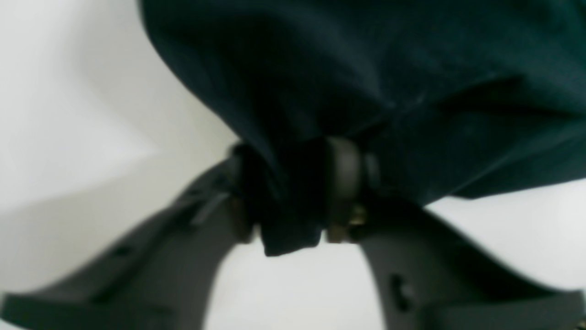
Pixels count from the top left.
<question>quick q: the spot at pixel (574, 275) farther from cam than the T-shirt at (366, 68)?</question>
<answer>yes</answer>
